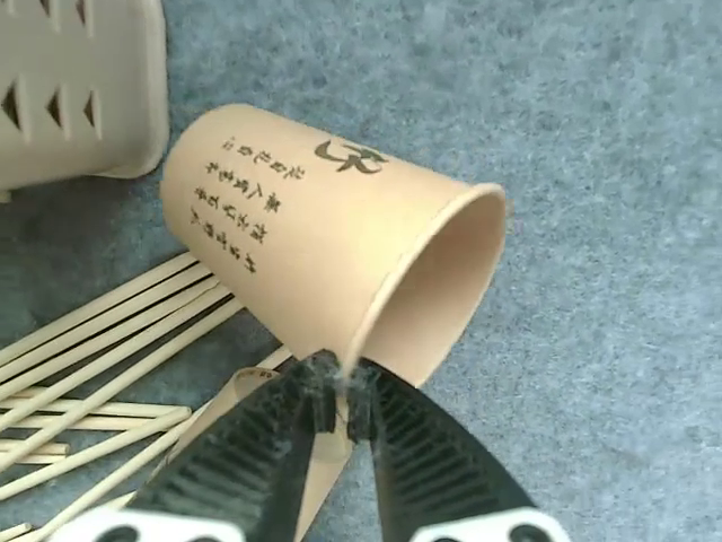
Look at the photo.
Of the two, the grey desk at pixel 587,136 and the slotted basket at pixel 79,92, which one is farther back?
grey desk
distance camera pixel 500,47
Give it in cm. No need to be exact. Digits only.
18
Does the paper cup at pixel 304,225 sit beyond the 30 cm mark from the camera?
Nope
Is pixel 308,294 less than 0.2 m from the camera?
Yep
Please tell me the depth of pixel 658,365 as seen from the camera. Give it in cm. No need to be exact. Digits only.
21
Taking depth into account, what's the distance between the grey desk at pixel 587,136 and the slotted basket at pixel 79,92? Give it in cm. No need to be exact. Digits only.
16
